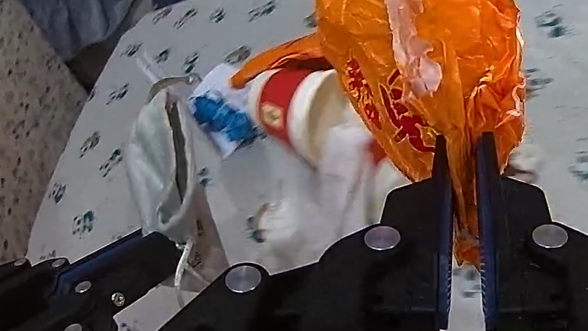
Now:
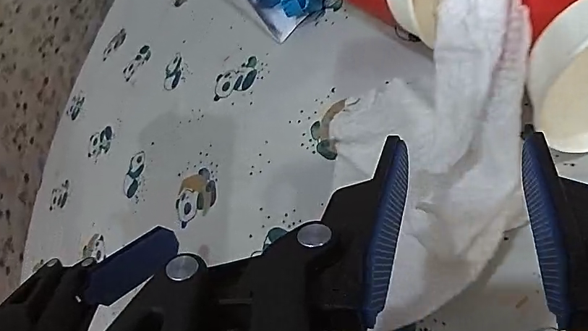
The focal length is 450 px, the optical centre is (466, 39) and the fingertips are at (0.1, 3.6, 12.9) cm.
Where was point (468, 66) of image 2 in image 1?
[337, 186]
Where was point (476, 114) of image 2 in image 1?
[340, 216]
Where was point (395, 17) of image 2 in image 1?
[298, 151]
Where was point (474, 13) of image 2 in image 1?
[336, 154]
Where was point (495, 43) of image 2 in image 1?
[350, 174]
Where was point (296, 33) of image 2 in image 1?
[236, 153]
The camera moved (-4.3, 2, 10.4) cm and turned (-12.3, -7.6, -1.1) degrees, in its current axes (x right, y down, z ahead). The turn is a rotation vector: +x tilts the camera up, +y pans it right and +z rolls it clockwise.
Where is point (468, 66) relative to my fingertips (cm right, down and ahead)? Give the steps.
Match in image 1: (337, 186)
Lens distortion: too large to triangulate
Estimated depth: about 15.6 cm
Right of the camera = (x - centre x) * depth / focal length = (468 - 466) * 15.6 / 450 = 0.1 cm
Down from the camera = (y - centre y) * depth / focal length = (66 - 39) * 15.6 / 450 = 0.9 cm
Offset = (right, down, depth) - fingertips = (0.1, 0.9, 15.6) - (0.1, 3.6, 12.9) = (0.0, -2.7, 2.7) cm
Between the fingers? no
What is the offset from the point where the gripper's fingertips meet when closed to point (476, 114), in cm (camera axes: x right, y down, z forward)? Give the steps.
Match in image 1: (340, 216)
Lens distortion: too large to triangulate
Estimated depth: about 15.2 cm
Right of the camera = (x - centre x) * depth / focal length = (476 - 466) * 15.2 / 450 = 0.3 cm
Down from the camera = (y - centre y) * depth / focal length = (114 - 39) * 15.2 / 450 = 2.5 cm
Offset = (right, down, depth) - fingertips = (0.3, 2.5, 15.2) - (0.1, 3.6, 12.9) = (0.2, -1.1, 2.3) cm
Between the fingers? no
